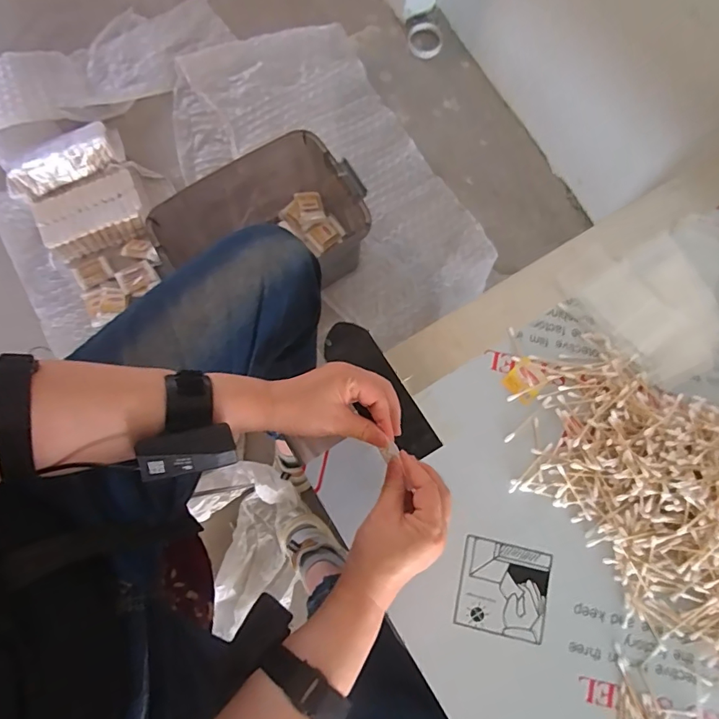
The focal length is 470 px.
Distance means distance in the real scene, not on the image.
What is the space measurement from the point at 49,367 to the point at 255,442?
1.914 feet

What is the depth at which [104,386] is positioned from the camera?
366mm

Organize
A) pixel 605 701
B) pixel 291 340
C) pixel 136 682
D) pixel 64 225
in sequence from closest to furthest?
pixel 136 682 → pixel 605 701 → pixel 291 340 → pixel 64 225

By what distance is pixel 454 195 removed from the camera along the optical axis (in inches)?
42.18

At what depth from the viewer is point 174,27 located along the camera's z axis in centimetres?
117.0

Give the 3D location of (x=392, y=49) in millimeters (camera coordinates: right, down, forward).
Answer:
(83, -738, 1148)

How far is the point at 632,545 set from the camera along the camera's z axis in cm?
45.6

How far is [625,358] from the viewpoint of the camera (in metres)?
0.520

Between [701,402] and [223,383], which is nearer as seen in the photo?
[223,383]

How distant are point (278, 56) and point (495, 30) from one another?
19.66 inches

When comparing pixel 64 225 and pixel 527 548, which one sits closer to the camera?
pixel 527 548

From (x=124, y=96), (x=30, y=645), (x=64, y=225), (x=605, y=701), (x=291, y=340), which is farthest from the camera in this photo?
(x=124, y=96)

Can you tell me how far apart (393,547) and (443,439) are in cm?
15.9

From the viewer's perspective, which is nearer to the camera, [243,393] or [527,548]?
[243,393]

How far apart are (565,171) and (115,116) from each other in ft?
3.391

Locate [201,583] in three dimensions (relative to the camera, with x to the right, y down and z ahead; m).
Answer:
(-0.172, 0.247, 0.520)

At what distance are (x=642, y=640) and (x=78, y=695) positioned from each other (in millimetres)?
501

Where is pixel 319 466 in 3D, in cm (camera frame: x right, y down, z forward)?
(-4.3, 11.7, 51.4)

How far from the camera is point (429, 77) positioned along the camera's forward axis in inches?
44.47

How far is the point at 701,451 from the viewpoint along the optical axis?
448 mm

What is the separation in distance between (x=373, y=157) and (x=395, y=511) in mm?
889

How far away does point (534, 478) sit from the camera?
0.495 m

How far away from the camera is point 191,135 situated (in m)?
1.105
